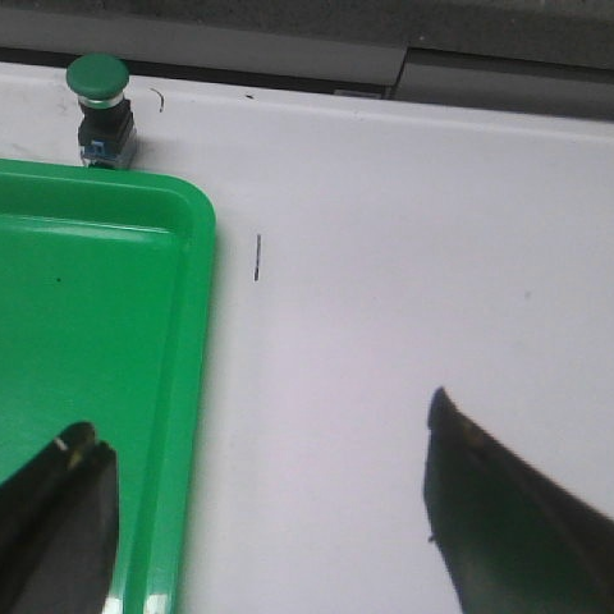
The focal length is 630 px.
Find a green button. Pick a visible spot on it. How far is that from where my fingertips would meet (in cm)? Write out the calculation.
Where the fingertips would meet: pixel (270, 465), depth ≈ 11.7 cm
Green button: pixel (97, 76), depth ≈ 38.6 cm
Forward = object depth - fingertip depth = 38.6 - 11.7 = 26.9 cm
Right of the fingertips ≈ -9.9 cm
Down from the fingertips ≈ -16.4 cm
Straight-line distance = √(forward² + right² + down²) = √(26.9² + (-9.9)² + (-16.4)²) = 33.0 cm
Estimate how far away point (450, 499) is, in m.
0.101
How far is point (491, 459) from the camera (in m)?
0.092
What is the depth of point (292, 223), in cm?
43.6
